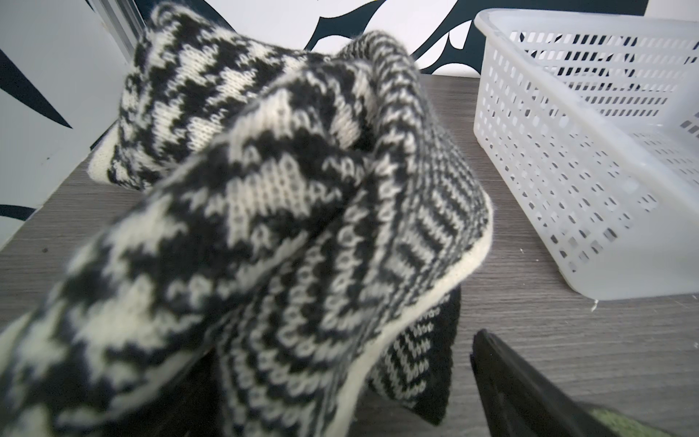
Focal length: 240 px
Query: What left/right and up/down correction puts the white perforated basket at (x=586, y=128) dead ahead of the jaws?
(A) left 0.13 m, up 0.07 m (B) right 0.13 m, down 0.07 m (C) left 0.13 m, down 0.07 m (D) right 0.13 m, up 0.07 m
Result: (D) right 0.13 m, up 0.07 m
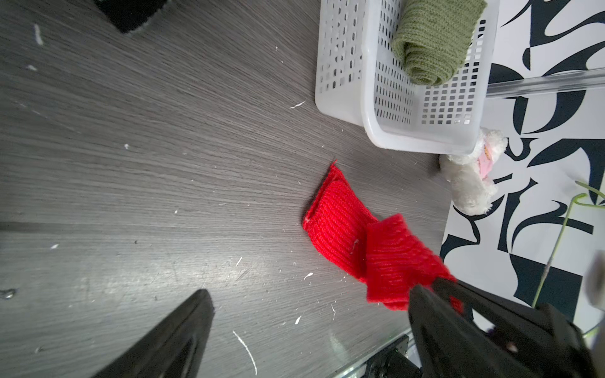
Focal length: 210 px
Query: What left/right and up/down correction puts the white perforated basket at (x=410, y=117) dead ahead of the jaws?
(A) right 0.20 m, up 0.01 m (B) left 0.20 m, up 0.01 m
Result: (A) right 0.20 m, up 0.01 m
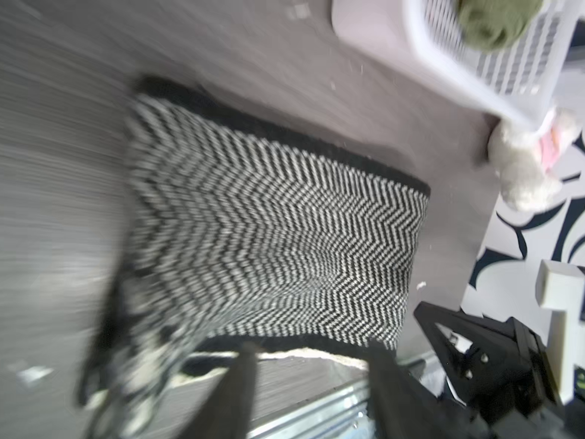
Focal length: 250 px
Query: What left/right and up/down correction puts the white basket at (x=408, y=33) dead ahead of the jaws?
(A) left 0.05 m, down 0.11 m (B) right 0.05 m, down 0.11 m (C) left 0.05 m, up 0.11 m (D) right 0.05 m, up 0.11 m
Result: (D) right 0.05 m, up 0.11 m
